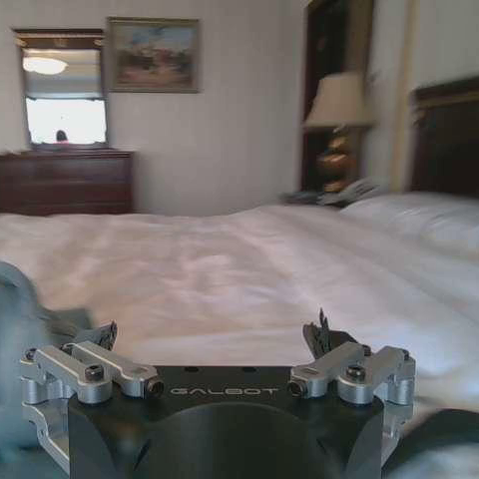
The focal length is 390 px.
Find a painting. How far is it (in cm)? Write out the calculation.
Pixel: (153, 50)
Edges: (109, 54), (198, 56)
Size in the image = √((198 − 109)² + (56 − 54)²) = 89 px
Physical size ≈ 77.6 cm
Distance from the camera = focal length × physical size ÷ size in the image = 390 × 77.6 ÷ 89 = 340.0 cm
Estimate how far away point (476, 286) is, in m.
0.67
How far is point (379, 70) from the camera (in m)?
2.37
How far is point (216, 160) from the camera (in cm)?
369.0
